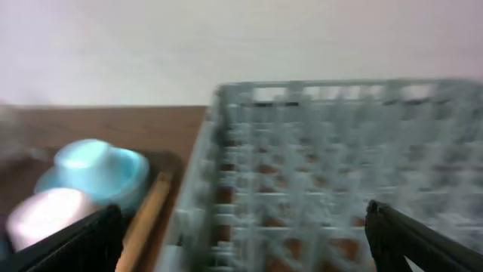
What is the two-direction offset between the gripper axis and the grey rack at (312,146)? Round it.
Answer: Right 5in and down 5in
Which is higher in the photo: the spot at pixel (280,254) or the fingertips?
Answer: The fingertips
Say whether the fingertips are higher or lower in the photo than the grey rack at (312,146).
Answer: Lower
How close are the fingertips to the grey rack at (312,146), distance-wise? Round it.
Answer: Around 14in
